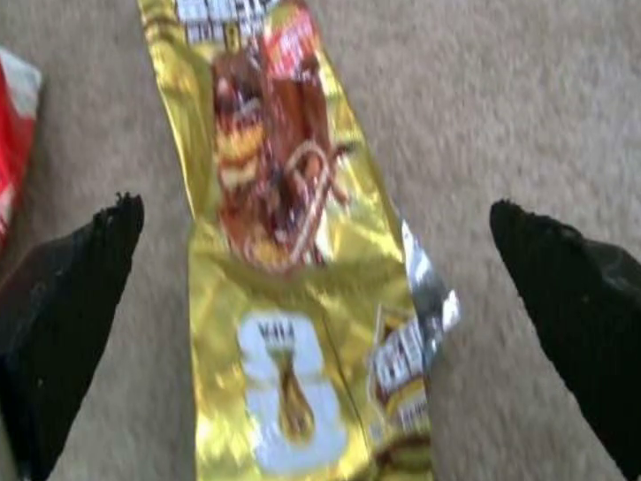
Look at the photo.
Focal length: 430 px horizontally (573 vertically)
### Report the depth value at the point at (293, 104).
around 15.0 cm

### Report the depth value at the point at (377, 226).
around 12.8 cm

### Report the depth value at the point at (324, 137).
around 14.4 cm

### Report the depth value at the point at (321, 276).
around 11.6 cm

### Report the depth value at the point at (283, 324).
around 10.5 cm

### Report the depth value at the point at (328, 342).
around 10.3 cm

